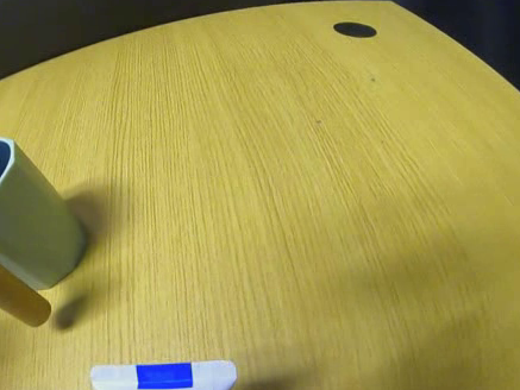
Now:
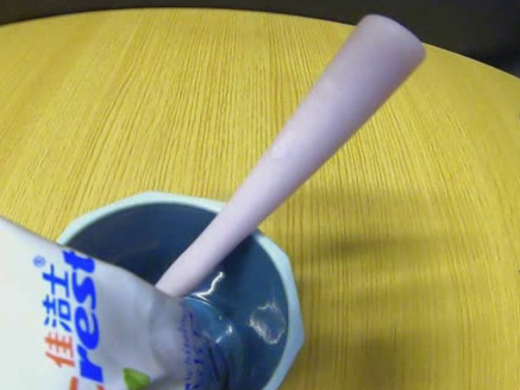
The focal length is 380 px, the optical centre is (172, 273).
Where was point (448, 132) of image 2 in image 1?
[249, 62]
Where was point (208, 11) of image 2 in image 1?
[77, 52]
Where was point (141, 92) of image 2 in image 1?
[31, 121]
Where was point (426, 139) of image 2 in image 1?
[226, 74]
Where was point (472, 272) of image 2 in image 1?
[265, 141]
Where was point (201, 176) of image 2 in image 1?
[63, 154]
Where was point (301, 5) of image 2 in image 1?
[137, 21]
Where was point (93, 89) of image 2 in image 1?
[5, 129]
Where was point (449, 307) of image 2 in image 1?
[241, 168]
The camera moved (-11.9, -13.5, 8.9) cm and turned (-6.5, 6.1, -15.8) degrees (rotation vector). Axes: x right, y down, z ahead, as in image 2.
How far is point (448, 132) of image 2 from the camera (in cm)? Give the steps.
Match in image 1: (249, 62)
Lens distortion: too large to triangulate
Depth ≈ 24.8 cm
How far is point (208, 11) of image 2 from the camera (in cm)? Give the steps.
Match in image 1: (77, 52)
Lens distortion: too large to triangulate
Depth ≈ 34.1 cm
